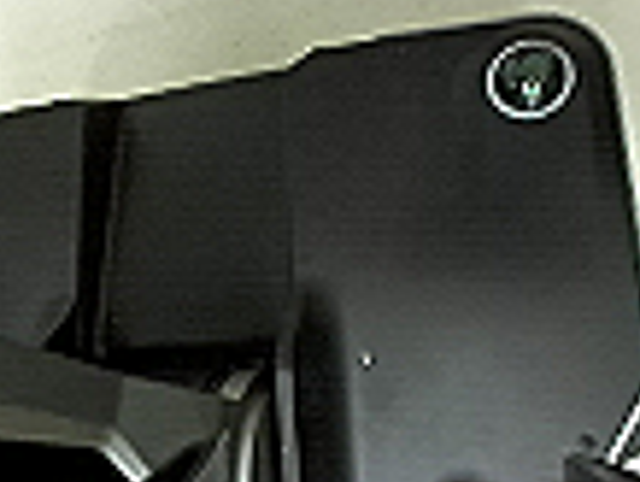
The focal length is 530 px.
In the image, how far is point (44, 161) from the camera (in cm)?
47.0

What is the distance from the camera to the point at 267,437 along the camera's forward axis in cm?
31.7

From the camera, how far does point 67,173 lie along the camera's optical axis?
46.1 cm

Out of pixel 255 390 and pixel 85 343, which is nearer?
pixel 255 390

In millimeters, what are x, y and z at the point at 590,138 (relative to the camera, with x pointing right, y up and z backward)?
(176, 67, -349)

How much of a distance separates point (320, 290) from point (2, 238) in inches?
11.90

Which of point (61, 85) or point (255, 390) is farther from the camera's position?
point (61, 85)

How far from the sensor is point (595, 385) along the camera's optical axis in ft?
1.11

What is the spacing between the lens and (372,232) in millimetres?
373

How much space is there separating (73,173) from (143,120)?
0.08 m

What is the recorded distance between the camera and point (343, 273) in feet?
1.22

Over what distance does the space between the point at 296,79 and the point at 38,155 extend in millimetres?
251

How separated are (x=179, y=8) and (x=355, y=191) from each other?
52.2 centimetres

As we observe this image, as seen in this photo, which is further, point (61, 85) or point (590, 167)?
point (61, 85)

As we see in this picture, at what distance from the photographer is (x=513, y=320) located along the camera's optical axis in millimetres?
352

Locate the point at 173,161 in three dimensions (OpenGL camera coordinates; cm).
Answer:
(-13.3, 7.2, -47.7)

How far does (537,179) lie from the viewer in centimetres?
35.5

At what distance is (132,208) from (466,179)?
294mm

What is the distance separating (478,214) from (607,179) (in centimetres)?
8.3

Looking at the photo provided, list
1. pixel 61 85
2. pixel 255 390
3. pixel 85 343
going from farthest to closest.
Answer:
pixel 61 85 > pixel 85 343 > pixel 255 390

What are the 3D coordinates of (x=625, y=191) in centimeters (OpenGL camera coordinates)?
(19.6, 3.2, -34.3)

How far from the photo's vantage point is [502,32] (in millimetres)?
364

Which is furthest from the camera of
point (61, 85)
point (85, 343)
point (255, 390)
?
point (61, 85)
